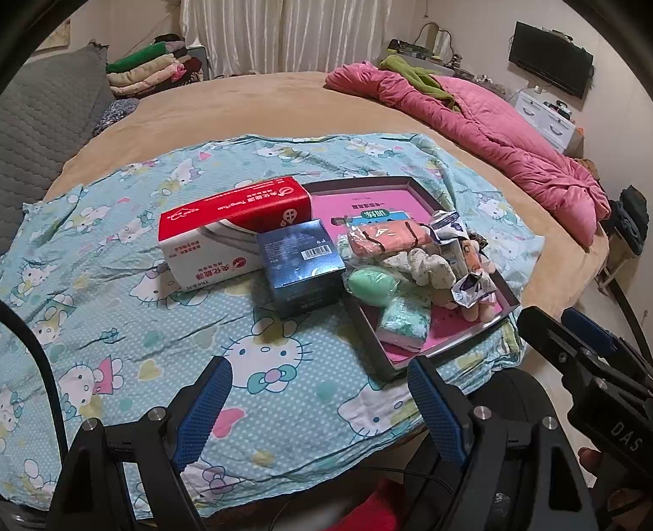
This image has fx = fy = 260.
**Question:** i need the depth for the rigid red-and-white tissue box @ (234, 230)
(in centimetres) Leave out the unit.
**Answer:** 26.7

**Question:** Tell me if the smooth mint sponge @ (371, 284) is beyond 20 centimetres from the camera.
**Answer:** Yep

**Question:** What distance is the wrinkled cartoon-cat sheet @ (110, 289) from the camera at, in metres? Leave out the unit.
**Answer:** 0.275

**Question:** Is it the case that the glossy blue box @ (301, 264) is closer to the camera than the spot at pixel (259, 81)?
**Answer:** Yep

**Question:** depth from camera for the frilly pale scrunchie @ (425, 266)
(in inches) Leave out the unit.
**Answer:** 9.4

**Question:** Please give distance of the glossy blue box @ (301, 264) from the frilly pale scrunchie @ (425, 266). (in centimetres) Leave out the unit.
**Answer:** 12.0

